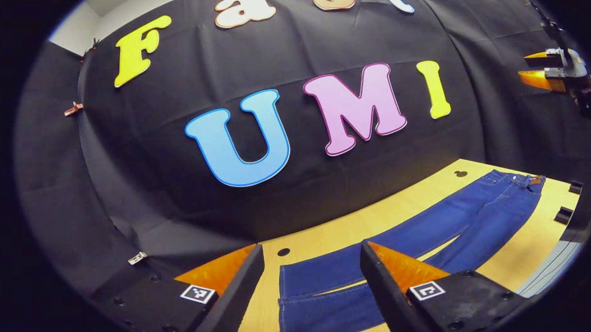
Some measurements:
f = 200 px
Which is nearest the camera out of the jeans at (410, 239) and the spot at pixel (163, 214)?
The jeans at (410, 239).
